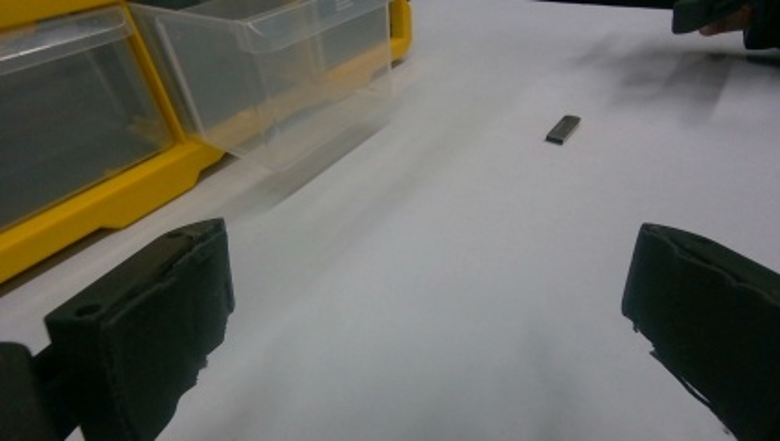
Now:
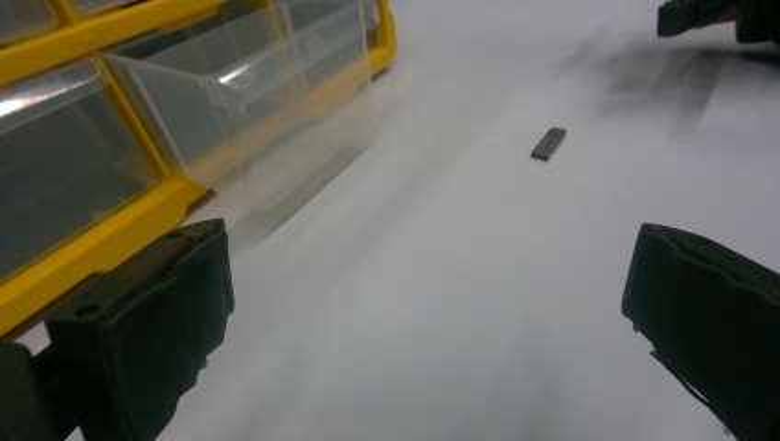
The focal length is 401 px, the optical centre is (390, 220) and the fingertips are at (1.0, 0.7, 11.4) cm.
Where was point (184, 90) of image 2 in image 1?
[212, 45]
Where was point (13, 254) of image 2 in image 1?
[20, 201]
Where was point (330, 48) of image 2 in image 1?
[352, 14]
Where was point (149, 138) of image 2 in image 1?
[168, 98]
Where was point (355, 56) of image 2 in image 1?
[374, 38]
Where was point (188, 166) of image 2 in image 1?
[206, 129]
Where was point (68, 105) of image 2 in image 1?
[83, 58]
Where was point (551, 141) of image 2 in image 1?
[565, 127]
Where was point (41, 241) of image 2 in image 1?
[49, 191]
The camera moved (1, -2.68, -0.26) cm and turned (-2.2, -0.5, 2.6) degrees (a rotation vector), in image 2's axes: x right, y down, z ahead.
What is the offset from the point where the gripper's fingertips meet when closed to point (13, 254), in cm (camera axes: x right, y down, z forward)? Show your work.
Same point in image 1: (20, 201)
Lens distortion: small
With the camera's turn undone = (20, 201) rotated by (2.2, 0.5, -2.6) degrees = (25, 202)
Parallax in y = 202 - 254 = -52 px
Pixels from centre = 202 - 220 = -18 px
Depth = (focal length * move down - pixels from centre * move ahead) / parallax = (401 * (-2.68) - (-18) * (-0.26)) / (-52) = (-1074.68 - 4.68) / (-52) = -1079.36 / (-52) = 20.8 cm
Right of the camera ≈ -19.8 cm
Down from the camera ≈ 1.7 cm
From the fingertips = (right, down, depth) - fingertips = (-19.8, 1.7, 20.8) - (1.0, 0.7, 11.4) = (-20.8, 1.0, 9.4) cm
Would closing now pinch that exact spot? no
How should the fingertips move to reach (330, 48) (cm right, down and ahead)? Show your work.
Same point in image 1: (352, 14)
Lens distortion: small
With the camera's turn undone = (352, 14) rotated by (2.2, 0.5, -2.6) degrees = (345, -4)
Parallax in y = -4 - 48 = -52 px
Pixels from centre = -4 - 220 = -224 px
Depth = (focal length * move down - pixels from centre * move ahead) / parallax = (401 * (-2.68) - (-224) * (-0.26)) / (-52) = (-1074.68 - 58.24) / (-52) = -1132.92 / (-52) = 21.8 cm
Right of the camera = (x - centre x) * depth / focal length = (330 - 390) * 21.8 / 401 = -3.3 cm
Down from the camera = (y - centre y) * depth / focal length = (48 - 220) * 21.8 / 401 = -9.4 cm
From the fingertips = (right, down, depth) - fingertips = (-3.3, -9.4, 21.8) - (1.0, 0.7, 11.4) = (-4.3, -10.1, 10.4) cm
Would closing now pinch that exact spot? no
